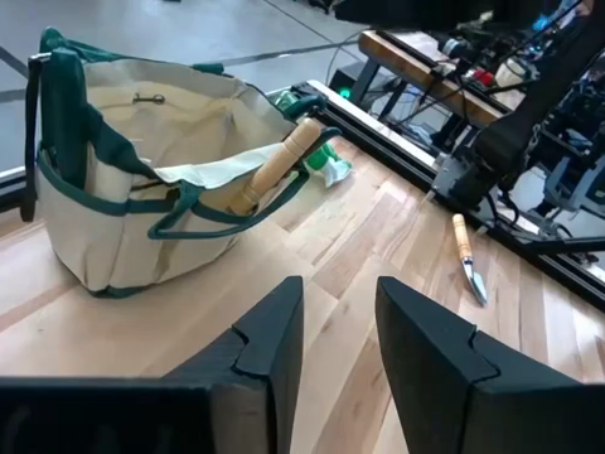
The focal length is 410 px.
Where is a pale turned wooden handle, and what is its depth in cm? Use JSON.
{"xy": [306, 133], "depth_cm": 25.7}
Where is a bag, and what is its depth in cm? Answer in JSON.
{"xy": [164, 133], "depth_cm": 37.6}
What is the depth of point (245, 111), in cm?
42.0
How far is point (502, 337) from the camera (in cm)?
53.1
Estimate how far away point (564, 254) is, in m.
0.711
